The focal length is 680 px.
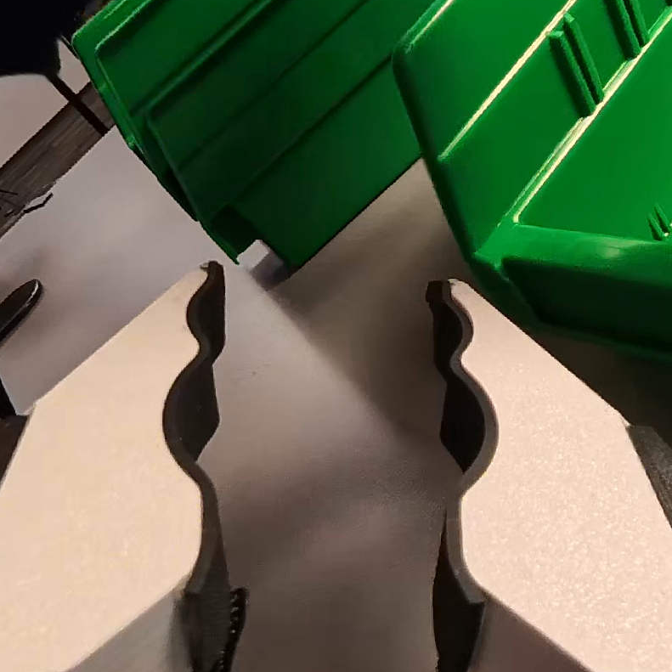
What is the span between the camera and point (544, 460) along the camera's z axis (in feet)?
0.287

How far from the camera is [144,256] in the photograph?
18.44 inches

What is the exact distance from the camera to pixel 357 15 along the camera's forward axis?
28.2 centimetres

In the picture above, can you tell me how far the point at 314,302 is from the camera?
30.5cm

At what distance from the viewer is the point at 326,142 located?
29.9cm

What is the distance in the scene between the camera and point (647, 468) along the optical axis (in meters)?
0.087

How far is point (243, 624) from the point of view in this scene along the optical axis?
0.688 ft

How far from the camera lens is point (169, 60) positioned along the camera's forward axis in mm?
251

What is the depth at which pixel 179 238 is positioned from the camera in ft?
1.493
